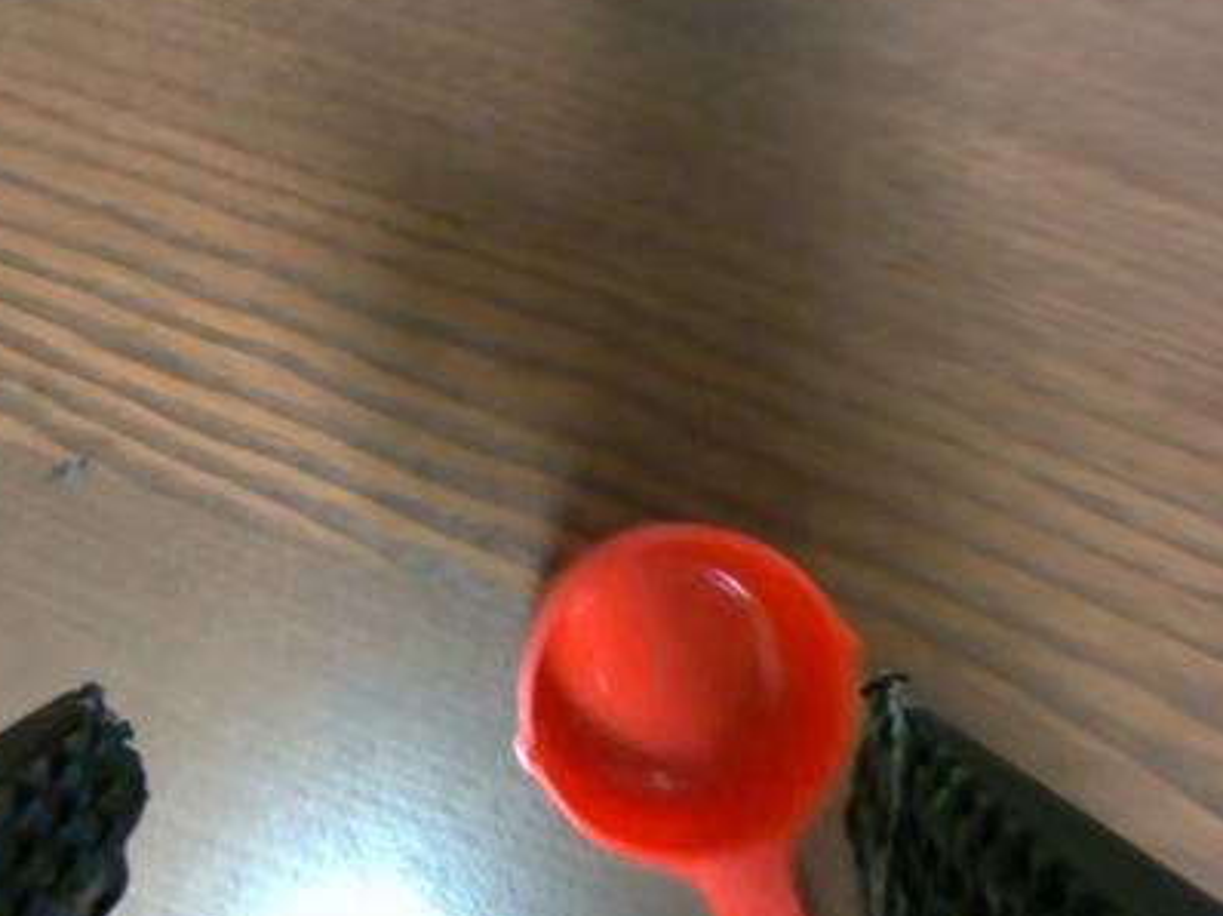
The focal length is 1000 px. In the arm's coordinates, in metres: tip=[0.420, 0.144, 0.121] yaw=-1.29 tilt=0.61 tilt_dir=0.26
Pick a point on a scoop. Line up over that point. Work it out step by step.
Scoop: at (689, 656)
Where the gripper would land: (488, 651)
Error right in the image ≈ 0.043 m
Error up in the image ≈ 0.000 m
Image right, in the arm's axes = (cos(yaw), sin(yaw)) = (cos(-1.29), sin(-1.29)) = (0.277, -0.961)
Image up, in the arm's axes = (-sin(yaw), cos(yaw)) = (0.961, 0.277)
Move = error right × image right + error up × image up = 0.043 × (0.277, -0.961) + 0.000 × (0.961, 0.277) = (0.012, -0.041) m
Goal = tip + move = (0.420, 0.144) + (0.012, -0.041) = (0.432, 0.103) m
Length of the move = √(0.012² + (-0.041)²) = 0.043 m
Lined up to begin with (within 0.02 m)? 0.043 ≥ 0.02, so no
